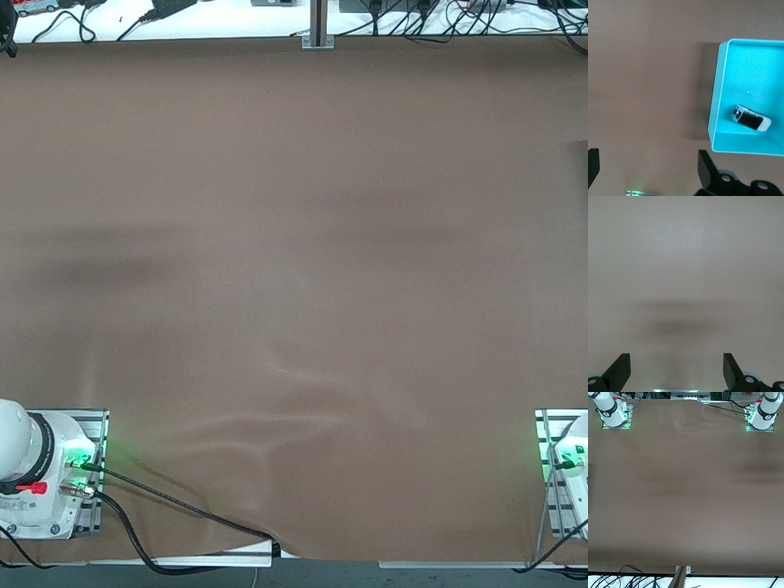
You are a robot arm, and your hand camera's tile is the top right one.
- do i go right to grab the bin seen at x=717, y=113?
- yes
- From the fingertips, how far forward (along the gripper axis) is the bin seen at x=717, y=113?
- 272 mm
